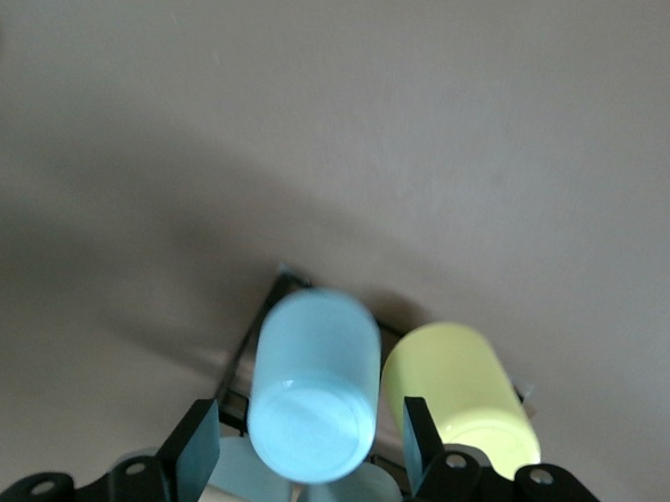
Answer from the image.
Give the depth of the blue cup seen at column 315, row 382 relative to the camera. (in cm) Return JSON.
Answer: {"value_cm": 20}
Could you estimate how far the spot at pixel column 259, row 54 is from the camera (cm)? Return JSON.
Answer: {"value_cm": 32}
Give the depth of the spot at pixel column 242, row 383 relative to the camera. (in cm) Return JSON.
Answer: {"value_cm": 36}
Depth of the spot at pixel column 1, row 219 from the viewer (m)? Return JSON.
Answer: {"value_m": 0.33}
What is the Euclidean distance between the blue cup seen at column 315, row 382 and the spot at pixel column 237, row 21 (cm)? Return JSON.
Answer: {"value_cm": 26}
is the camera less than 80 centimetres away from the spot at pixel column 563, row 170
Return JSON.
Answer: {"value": true}
